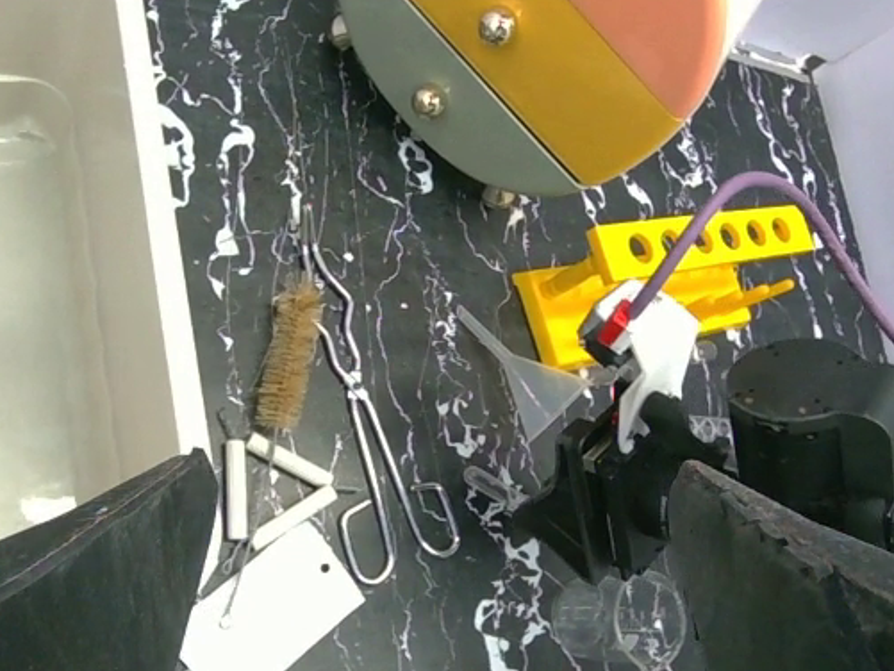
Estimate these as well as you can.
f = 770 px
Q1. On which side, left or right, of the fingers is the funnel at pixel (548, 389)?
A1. I'm going with right.

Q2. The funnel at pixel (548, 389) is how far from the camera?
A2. Estimated at 56.0 centimeters.

